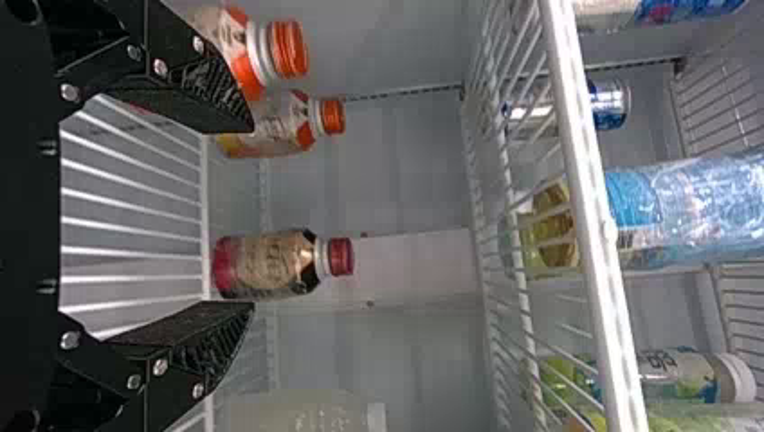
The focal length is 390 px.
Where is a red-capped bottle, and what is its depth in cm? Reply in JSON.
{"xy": [271, 265], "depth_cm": 35.4}
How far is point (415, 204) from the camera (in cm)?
53.7
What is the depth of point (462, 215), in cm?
53.0
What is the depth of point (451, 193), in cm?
53.3
